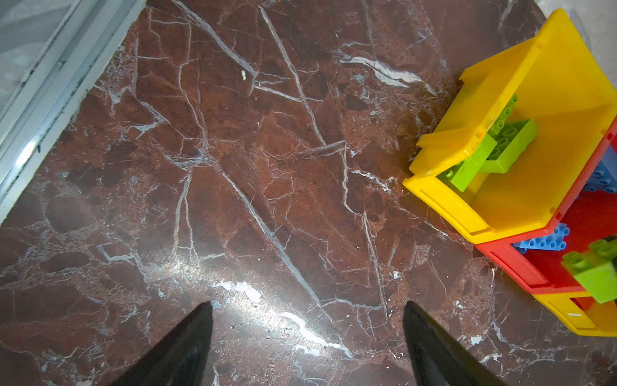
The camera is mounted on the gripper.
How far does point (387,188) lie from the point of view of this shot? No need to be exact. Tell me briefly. 10 inches from the camera.
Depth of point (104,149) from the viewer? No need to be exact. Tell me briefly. 8 inches, roughly.
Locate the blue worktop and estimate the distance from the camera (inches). I can't find the blue worktop in this picture.
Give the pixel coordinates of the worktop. (267,168)
